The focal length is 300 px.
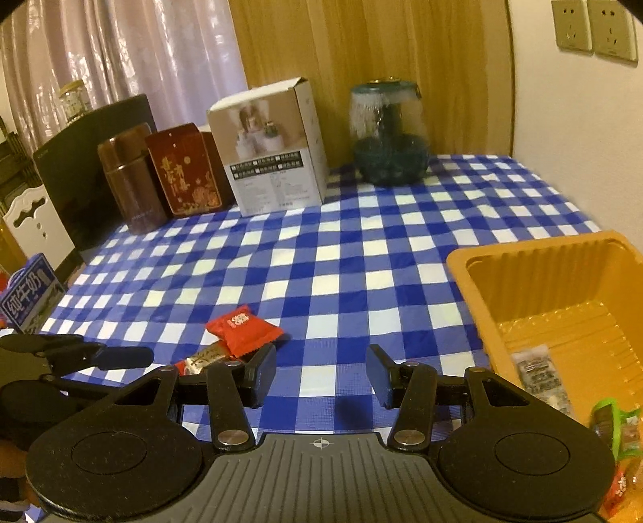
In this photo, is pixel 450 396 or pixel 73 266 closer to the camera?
pixel 450 396

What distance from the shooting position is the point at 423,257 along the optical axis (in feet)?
1.027

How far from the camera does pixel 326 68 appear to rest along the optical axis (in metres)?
0.430

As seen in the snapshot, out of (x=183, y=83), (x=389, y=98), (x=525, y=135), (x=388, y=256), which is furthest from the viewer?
(x=183, y=83)

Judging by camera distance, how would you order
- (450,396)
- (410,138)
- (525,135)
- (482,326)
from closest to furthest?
1. (450,396)
2. (482,326)
3. (410,138)
4. (525,135)

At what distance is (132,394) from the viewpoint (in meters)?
0.067

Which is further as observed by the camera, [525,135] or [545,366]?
[525,135]

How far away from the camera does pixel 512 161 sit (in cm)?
47.6

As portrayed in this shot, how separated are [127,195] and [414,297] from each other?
503mm

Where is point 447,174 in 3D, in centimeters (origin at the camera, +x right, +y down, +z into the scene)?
(22.0, -17.4, 46.0)

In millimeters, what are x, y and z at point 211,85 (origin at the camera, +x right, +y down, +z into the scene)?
(-506, -900, 1147)

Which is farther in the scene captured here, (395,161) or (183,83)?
(183,83)

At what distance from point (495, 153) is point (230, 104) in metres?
0.514

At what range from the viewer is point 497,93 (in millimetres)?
428

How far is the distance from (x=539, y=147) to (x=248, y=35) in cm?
55.6

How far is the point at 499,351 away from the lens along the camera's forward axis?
141 mm

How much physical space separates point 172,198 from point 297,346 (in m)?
0.390

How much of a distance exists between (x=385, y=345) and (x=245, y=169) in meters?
0.323

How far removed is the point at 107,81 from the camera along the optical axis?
3.251 ft

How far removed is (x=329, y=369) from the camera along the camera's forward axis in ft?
0.758

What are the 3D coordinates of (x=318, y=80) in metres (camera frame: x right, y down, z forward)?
(0.001, -0.340, 0.443)

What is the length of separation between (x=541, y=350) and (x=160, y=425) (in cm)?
23.5

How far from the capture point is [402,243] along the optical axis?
0.339m
